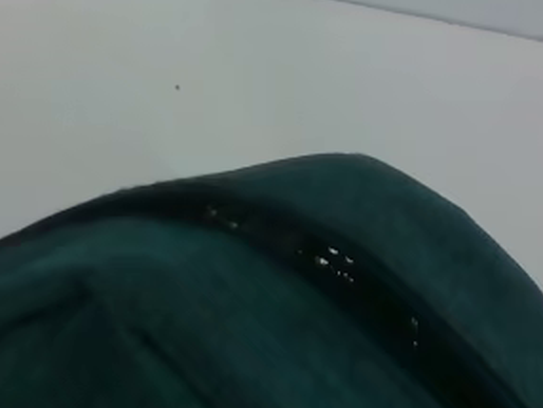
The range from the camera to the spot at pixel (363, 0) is 628 millimetres.
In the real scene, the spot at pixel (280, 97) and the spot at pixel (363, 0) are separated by 120 millimetres, point to point.
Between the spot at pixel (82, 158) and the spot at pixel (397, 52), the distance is 264 millimetres.
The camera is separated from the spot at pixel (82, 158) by 421 millimetres.
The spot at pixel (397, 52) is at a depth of 637 millimetres.
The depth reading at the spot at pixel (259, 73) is 532 millimetres.
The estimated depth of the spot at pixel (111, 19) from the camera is 475 millimetres.
